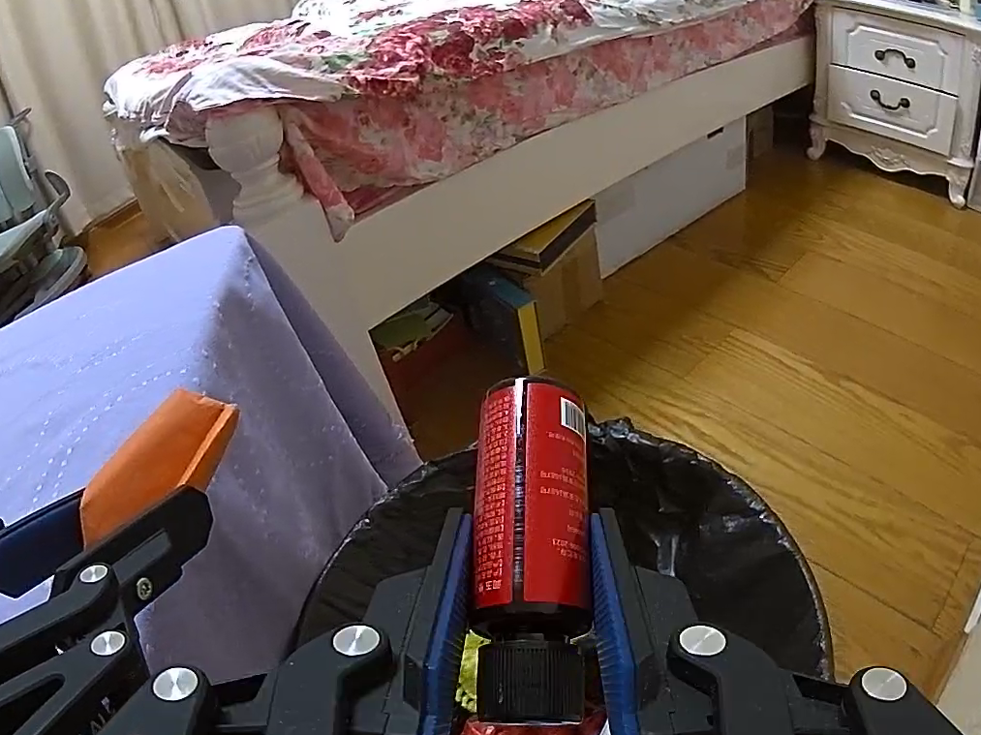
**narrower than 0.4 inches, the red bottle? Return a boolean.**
False

